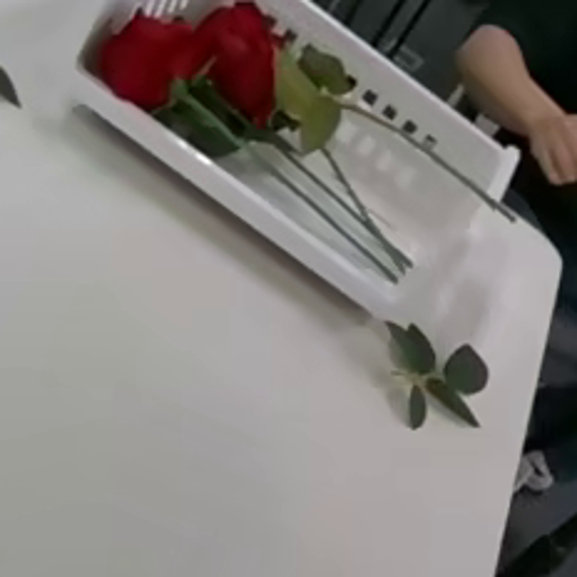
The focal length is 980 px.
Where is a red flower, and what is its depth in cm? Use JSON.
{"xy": [240, 53], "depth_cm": 84.7}
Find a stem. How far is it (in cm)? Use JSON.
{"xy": [376, 120], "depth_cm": 99.3}
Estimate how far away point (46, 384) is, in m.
0.591
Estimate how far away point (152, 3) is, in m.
0.856
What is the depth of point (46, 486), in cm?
54.1
